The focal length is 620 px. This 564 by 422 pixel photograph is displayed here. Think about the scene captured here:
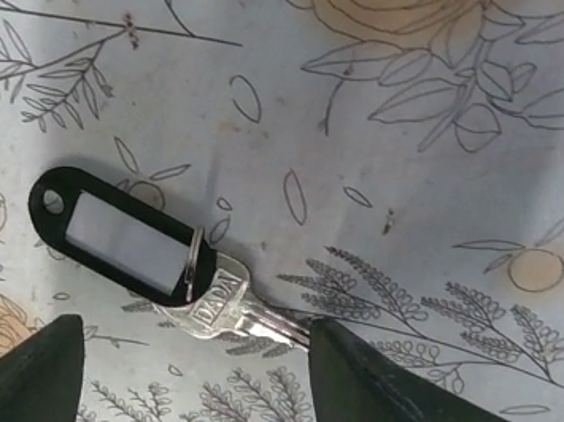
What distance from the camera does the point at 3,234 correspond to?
0.149 meters

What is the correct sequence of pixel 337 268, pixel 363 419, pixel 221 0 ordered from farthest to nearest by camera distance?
pixel 337 268, pixel 221 0, pixel 363 419

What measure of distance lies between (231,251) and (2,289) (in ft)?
0.206

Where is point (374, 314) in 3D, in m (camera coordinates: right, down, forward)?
(0.022, 0.025, 0.151)

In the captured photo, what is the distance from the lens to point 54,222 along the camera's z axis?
14.6cm

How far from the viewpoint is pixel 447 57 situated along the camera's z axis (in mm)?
129

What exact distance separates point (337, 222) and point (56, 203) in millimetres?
67

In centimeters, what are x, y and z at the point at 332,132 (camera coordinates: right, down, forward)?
(1.0, -1.6, 13.5)

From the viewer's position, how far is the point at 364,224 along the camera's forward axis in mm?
143

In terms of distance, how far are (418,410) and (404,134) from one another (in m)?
0.064

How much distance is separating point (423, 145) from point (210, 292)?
2.35 inches

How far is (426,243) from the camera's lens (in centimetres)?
14.3

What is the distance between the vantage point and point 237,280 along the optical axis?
150 millimetres

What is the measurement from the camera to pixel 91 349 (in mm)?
160

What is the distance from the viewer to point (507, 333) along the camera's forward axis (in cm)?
15.0

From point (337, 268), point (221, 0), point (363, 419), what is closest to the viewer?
point (363, 419)

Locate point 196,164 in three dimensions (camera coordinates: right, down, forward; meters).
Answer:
(-0.019, -0.010, 0.140)

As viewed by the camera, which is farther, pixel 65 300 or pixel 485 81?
pixel 65 300

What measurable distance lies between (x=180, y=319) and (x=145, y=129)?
4.9 centimetres

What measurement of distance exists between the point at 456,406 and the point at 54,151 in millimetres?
101

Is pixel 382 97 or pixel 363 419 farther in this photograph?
pixel 382 97

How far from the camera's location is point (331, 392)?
12.5cm

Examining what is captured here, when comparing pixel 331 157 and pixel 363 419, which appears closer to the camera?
pixel 363 419
